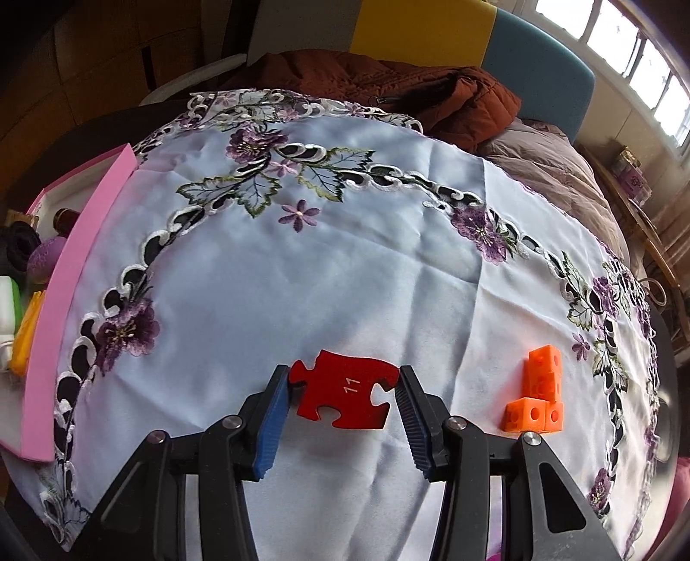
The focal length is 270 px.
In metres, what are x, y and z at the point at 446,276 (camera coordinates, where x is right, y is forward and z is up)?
(0.071, 0.172, 0.018)

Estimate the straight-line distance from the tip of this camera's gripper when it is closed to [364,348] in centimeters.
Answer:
1.9

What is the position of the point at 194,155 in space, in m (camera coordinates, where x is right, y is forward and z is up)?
(-0.142, 0.196, 0.140)

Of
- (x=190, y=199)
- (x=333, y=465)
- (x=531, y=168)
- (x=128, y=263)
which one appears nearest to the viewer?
(x=333, y=465)

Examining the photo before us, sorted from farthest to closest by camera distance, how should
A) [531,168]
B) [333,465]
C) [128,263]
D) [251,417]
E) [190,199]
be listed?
[531,168], [190,199], [128,263], [333,465], [251,417]

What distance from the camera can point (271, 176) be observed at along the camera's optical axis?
191 mm

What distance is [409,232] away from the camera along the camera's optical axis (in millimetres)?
185

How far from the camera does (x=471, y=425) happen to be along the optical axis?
73mm

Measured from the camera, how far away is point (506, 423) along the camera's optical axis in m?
0.128

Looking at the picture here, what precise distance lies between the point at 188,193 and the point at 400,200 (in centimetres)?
17.7

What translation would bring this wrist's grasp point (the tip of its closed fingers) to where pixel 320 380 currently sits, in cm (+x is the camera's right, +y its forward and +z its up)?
(-1.1, -2.1, 0.3)

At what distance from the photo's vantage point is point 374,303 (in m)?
0.154

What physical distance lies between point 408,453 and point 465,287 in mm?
114

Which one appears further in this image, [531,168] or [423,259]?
[531,168]

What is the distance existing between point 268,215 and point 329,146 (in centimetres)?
11.0

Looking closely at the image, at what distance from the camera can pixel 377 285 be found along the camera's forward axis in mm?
160

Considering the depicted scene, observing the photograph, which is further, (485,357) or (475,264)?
(475,264)

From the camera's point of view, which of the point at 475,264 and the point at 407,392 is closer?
the point at 407,392

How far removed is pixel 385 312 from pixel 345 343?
0.031 meters

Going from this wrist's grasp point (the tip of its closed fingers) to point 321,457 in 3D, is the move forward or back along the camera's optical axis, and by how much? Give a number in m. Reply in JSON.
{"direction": "back", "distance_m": 0.018}

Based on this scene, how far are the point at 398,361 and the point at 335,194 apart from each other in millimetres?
130

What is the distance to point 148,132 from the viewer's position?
237 mm

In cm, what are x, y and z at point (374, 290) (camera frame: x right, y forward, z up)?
(1.8, 15.8, 0.7)

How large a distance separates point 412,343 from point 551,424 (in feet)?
0.358

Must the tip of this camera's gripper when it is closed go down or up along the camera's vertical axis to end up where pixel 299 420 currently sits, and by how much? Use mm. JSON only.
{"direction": "down", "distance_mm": 20}

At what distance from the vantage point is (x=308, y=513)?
96mm

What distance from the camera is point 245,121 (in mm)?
238
